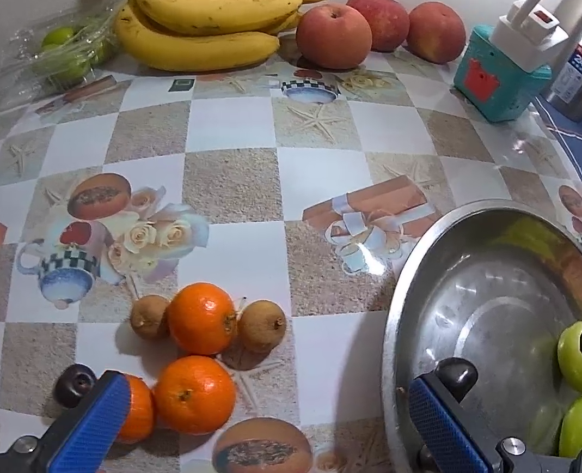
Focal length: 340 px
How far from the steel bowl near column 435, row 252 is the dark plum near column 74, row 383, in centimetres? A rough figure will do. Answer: 21 cm.
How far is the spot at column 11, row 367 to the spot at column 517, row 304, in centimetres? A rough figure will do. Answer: 36 cm.
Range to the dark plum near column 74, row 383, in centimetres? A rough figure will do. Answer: 13 cm.
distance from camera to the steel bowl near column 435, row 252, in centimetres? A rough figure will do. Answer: 18 cm.
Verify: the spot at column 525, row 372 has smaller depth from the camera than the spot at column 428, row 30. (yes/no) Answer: Yes.
